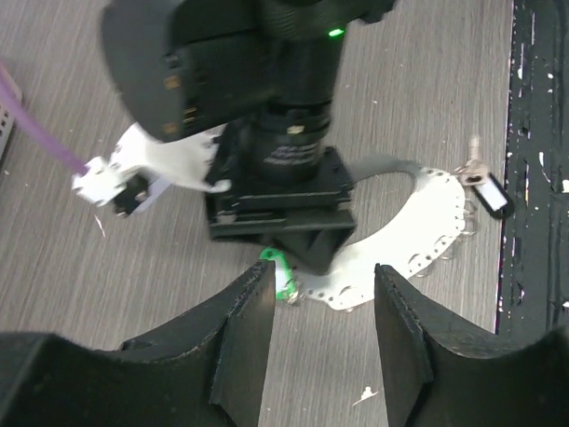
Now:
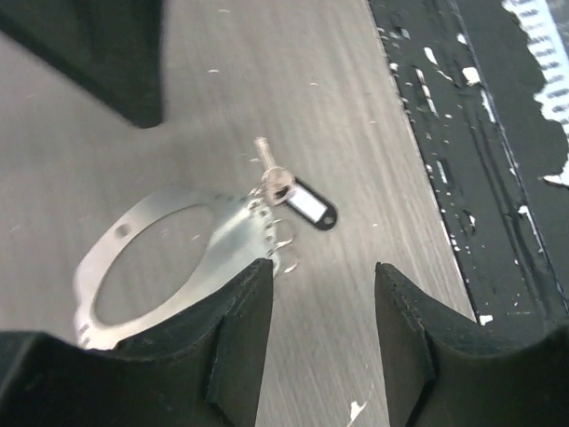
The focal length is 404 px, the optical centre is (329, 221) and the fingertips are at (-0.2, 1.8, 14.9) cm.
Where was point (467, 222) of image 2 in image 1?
[518, 293]
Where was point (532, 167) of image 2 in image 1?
out of view
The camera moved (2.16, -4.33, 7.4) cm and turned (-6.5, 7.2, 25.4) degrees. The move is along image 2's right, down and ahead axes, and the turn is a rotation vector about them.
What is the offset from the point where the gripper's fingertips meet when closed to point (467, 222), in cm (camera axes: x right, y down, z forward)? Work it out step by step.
Match in image 1: (518, 293)
Lens distortion: small
Without the rotation = (518, 293) rotated by (6.5, -7.2, -25.4) degrees = (462, 173)
Parallax in y = 173 − 222 = -49 px
Pixels from centre = 173 − 221 = -48 px
Depth = (focal length × move down − pixels from centre × move ahead) ÷ parallax = (404 × (-4.33) − (-48) × 7.4) ÷ (-49) = (-1749.32 − (-355.2)) ÷ (-49) = -1394.12 ÷ (-49) = 28.5 cm
Right of the camera = (x − centre x) × depth ÷ focal length = (467 − 329) × 28.5 ÷ 404 = 9.7 cm
Down from the camera = (y − centre y) × depth ÷ focal length = (222 − 221) × 28.5 ÷ 404 = 0.1 cm
Offset = (right, down, depth) − fingertips = (9.7, 0.1, 28.5) − (-0.2, 1.8, 14.9) = (9.9, -1.7, 13.6) cm
Is that point where the fingertips would close? no
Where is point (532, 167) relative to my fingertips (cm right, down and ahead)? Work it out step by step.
Match in image 1: out of view, so can't triangulate
Depth by eye ≈ 28.8 cm
Right of the camera = (x − centre x) × depth ÷ focal length = (532 − 329) × 28.8 ÷ 404 = 14.5 cm
Down from the camera = (y − centre y) × depth ÷ focal length = (167 − 221) × 28.8 ÷ 404 = -3.8 cm
Offset = (right, down, depth) − fingertips = (14.5, -3.8, 28.8) − (-0.2, 1.8, 14.9) = (14.7, -5.6, 13.9) cm
Is that point where the fingertips would close? no
